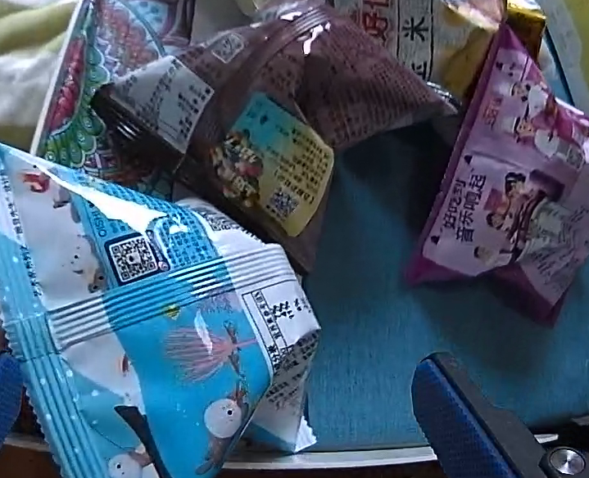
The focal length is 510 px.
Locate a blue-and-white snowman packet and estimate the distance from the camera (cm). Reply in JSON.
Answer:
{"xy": [138, 322], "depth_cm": 11.0}

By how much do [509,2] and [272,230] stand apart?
207 mm

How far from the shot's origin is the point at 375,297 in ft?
0.788

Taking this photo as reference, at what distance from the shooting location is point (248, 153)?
0.181 metres

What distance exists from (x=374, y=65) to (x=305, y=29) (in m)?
0.032

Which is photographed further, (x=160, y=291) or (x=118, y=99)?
(x=118, y=99)

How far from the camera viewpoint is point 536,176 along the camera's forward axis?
22.6 centimetres

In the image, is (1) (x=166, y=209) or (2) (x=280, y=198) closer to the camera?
(1) (x=166, y=209)

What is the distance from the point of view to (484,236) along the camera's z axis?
0.775 ft

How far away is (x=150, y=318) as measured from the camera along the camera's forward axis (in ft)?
0.366

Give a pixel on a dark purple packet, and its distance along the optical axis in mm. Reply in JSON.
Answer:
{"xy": [269, 117], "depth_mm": 176}

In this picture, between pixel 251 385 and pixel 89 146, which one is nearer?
pixel 251 385

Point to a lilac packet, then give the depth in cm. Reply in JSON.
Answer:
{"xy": [515, 199], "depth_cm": 23.0}

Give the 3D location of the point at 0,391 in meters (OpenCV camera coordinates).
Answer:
(-0.060, 0.033, 0.088)

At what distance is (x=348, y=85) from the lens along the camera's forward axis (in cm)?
18.3

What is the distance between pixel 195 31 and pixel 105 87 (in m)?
0.072

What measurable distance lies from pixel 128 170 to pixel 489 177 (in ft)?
0.549

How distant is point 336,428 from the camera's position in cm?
20.8

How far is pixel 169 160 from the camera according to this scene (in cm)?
19.3

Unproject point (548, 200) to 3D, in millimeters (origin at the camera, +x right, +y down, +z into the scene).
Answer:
(128, -17, 229)
